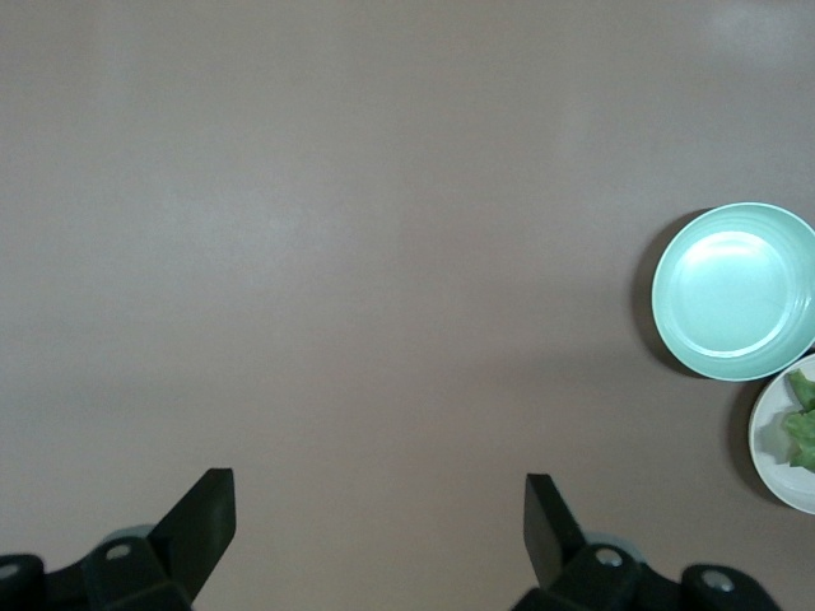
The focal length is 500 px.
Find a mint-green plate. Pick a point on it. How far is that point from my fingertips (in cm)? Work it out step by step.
Where the fingertips would meet: pixel (380, 497), depth ≈ 16.4 cm
Mint-green plate: pixel (734, 279), depth ≈ 55.9 cm
Ahead = object depth − fingertip depth = 55.9 − 16.4 = 39.5 cm
Right of the fingertips ≈ 37.8 cm
Down from the fingertips ≈ -9.8 cm
Total distance = √(ahead² + right² + down²) = √(39.5² + 37.8² + (-9.8)²) = 55.5 cm
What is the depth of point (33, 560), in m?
0.104
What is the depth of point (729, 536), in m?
0.598
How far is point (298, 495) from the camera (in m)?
0.601
